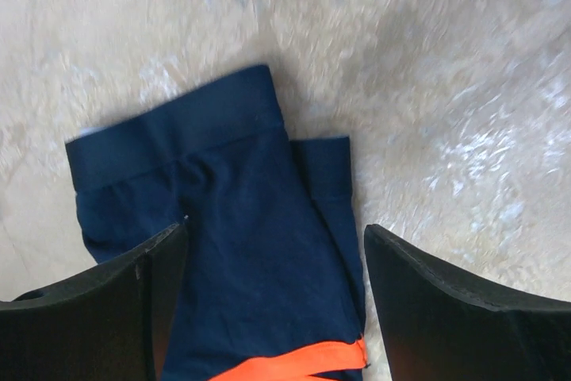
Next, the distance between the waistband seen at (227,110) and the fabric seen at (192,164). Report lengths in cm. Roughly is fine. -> Around 4cm, point to point.
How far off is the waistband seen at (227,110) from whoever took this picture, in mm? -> It's roughly 177mm from the lens.
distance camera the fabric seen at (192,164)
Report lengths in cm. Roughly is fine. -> The camera is 19cm from the fabric seen at (192,164).
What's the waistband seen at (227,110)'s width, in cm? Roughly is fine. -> Probably around 3cm.
